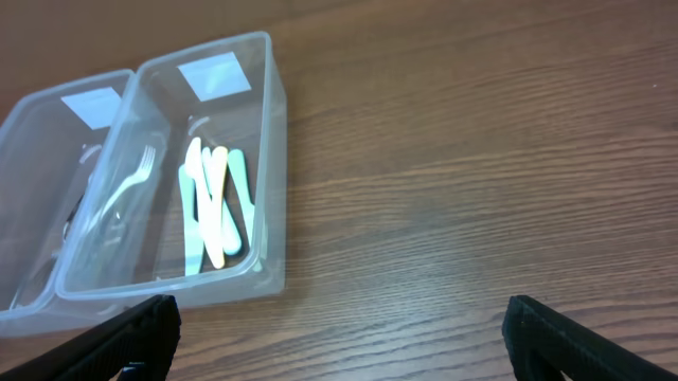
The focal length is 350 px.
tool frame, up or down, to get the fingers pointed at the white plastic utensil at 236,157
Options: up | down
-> down
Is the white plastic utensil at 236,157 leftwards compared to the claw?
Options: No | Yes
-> Yes
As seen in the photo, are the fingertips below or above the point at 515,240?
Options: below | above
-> below
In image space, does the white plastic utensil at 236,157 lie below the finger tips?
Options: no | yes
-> no
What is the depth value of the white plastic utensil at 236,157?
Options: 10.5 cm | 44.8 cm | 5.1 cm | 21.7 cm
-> 44.8 cm
